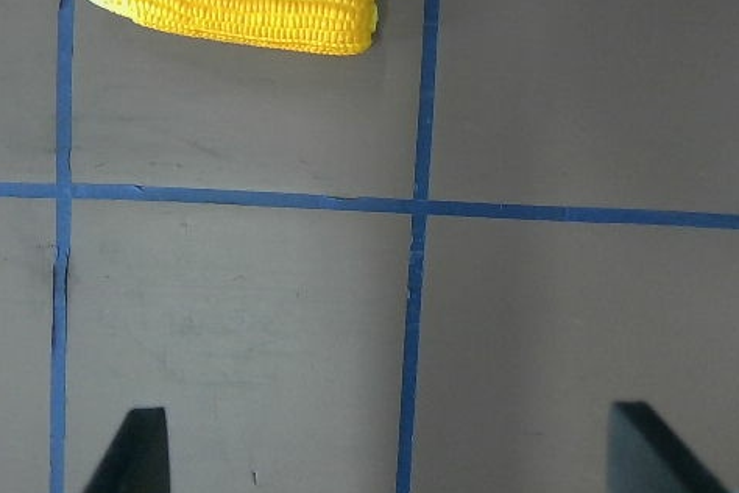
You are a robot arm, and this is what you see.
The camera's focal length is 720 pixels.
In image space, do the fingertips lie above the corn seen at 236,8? no
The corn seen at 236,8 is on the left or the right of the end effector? left
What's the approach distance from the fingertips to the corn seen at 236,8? 284 millimeters
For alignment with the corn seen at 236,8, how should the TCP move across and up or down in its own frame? left: 66 millimeters; up: 121 millimeters
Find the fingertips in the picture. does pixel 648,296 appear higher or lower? higher
